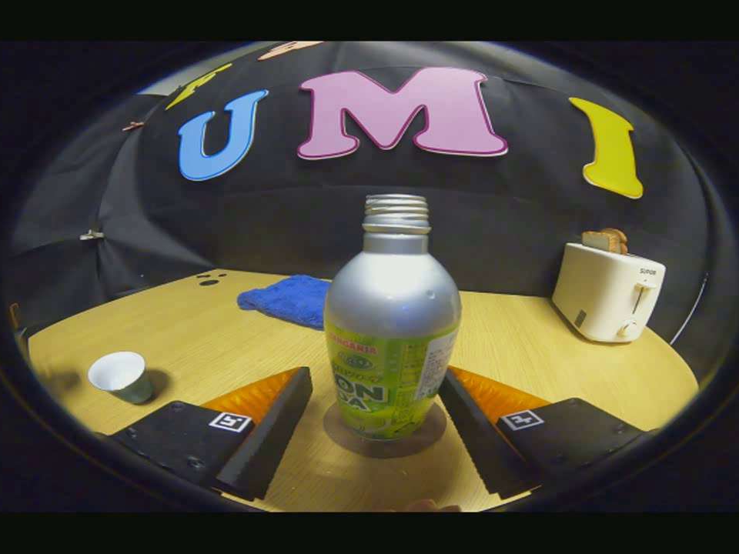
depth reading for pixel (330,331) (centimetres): 9.5
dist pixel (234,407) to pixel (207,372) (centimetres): 15.8
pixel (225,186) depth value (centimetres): 42.3
